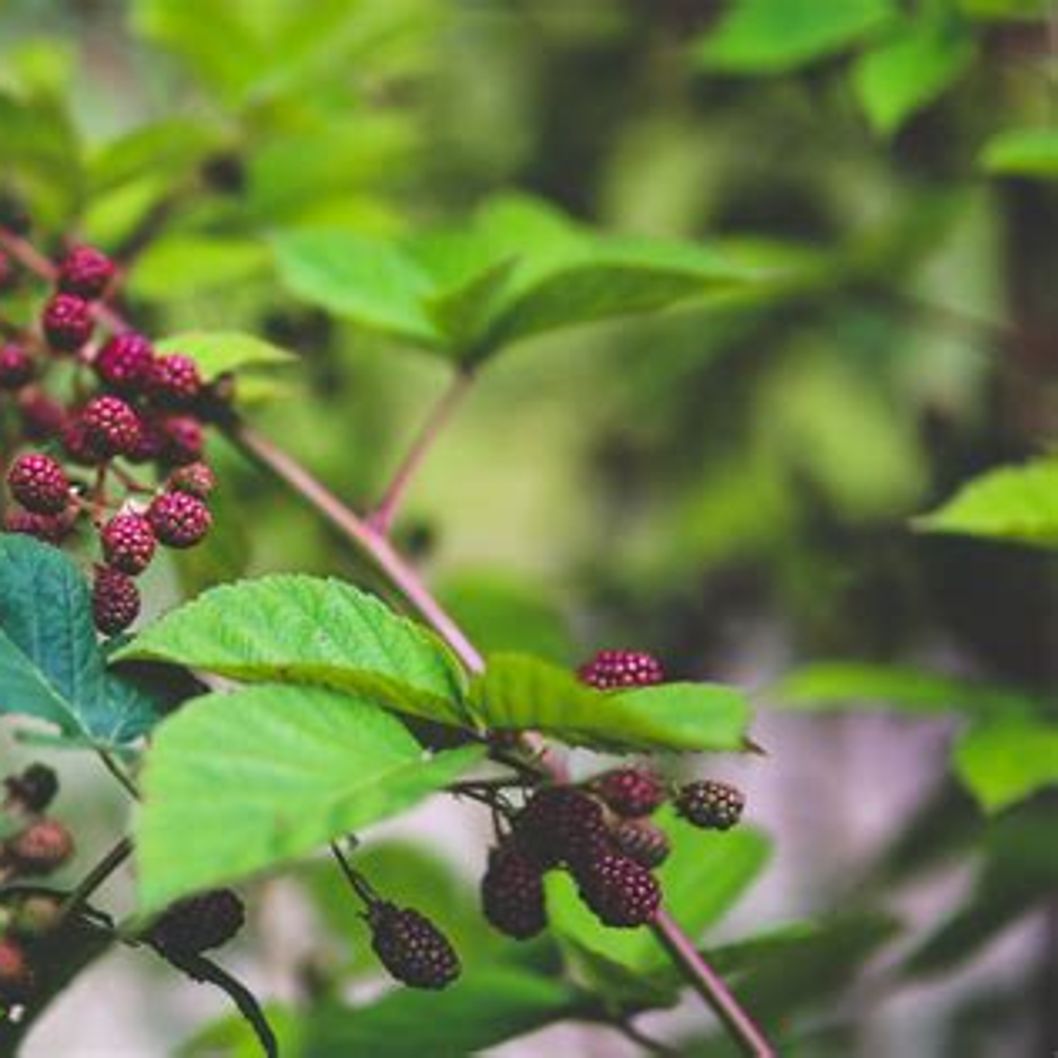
Can u tell how long the raspberry at (199, 922) is
(in m) Format: JSON Answer: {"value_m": 0.016}
How long would the stem at (420, 453) be if I held it up to a ruler? (in m) Format: JSON Answer: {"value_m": 0.037}
what is distance between the raspberry at (199, 922) and the green leaf at (272, 785)
(in m) Format: JSON Answer: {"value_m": 0.045}
